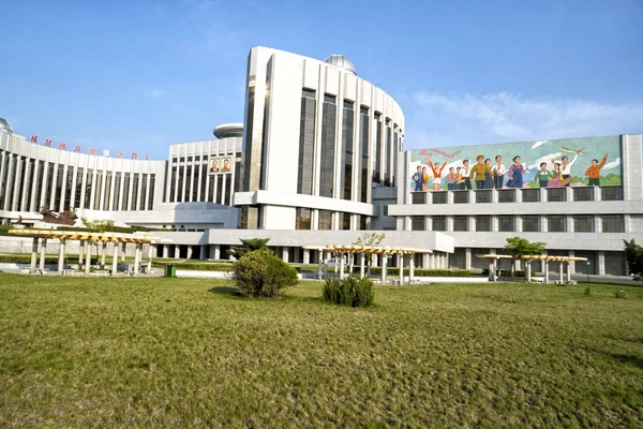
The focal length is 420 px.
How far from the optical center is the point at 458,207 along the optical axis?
207 ft

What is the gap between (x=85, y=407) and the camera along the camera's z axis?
21.2ft

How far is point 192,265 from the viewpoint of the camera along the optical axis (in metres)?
36.6

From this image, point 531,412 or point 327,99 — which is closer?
point 531,412

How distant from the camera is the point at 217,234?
201 ft

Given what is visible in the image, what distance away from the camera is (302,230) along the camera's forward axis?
2375 inches

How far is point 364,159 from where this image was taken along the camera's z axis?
71.8 m

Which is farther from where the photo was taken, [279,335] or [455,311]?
[455,311]

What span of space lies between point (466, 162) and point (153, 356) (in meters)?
61.3

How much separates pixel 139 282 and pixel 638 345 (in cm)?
2229

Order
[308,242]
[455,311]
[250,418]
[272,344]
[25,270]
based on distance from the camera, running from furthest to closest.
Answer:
[308,242]
[25,270]
[455,311]
[272,344]
[250,418]

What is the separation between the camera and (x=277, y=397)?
708 centimetres

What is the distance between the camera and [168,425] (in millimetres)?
6031

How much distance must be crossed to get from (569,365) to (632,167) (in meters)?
58.1

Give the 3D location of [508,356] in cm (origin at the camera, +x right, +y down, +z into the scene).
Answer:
(441, 335, 984)

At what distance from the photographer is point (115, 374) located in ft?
25.7

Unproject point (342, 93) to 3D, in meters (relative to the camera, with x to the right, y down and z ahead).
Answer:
(3.45, -19.92, 68.94)

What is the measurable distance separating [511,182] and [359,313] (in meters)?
53.5

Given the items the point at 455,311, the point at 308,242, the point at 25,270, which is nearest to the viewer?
the point at 455,311

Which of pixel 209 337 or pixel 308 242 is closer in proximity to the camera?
pixel 209 337

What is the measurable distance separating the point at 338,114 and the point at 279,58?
1259 cm

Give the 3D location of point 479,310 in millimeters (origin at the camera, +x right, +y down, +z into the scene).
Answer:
(6495, 3941, 17141)

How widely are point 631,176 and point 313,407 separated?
208 ft
